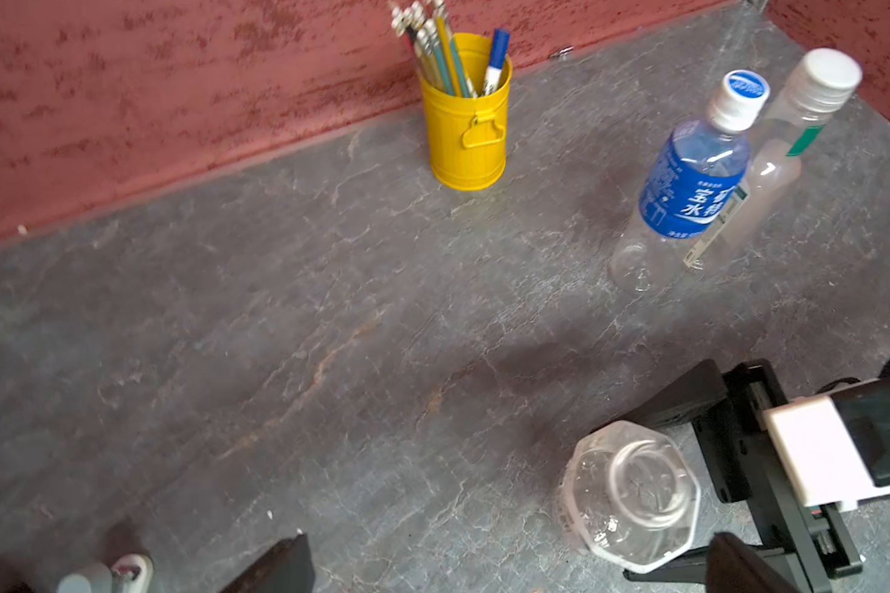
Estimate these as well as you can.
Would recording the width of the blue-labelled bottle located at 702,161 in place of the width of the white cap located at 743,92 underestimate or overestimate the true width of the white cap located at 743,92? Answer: Overestimate.
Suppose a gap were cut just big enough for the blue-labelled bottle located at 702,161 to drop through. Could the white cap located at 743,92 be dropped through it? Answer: Yes.
